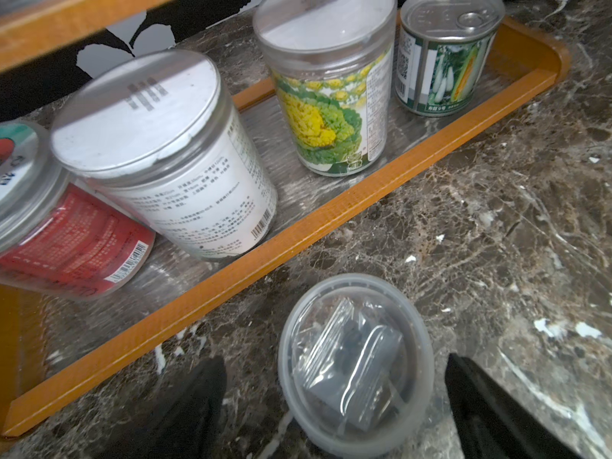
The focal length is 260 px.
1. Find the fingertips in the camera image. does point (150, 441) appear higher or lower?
lower
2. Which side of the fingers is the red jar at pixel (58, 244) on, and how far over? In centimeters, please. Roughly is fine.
left: 16 cm
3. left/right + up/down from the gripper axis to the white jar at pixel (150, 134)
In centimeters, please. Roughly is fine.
left: 8 cm / up: 7 cm
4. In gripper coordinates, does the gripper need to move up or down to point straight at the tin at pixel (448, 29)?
up
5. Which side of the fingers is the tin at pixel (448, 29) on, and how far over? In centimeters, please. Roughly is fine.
right: 8 cm
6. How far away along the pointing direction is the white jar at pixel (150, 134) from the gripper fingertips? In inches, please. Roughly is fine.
2 in
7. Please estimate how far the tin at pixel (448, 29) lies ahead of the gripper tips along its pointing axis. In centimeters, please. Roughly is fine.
16 cm
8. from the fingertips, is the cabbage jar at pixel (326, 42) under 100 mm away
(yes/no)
no
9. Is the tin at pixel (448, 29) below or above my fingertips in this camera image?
above
